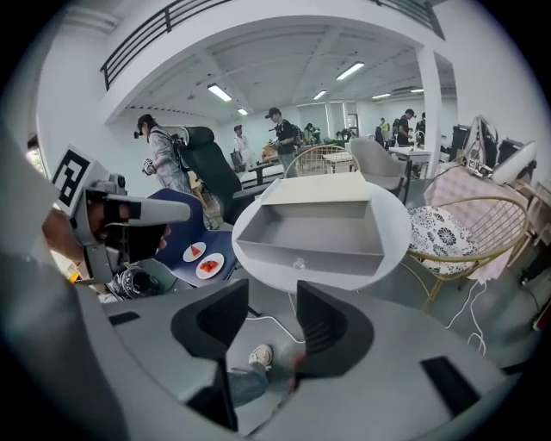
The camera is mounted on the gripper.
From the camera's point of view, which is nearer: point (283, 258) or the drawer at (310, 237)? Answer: point (283, 258)
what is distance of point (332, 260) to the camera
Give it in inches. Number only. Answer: 6.7
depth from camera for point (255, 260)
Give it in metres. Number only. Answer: 0.261
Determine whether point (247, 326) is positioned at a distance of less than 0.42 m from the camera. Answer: No.
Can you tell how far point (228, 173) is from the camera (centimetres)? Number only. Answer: 105.0
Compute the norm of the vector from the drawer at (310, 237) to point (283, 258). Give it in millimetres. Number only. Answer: 82
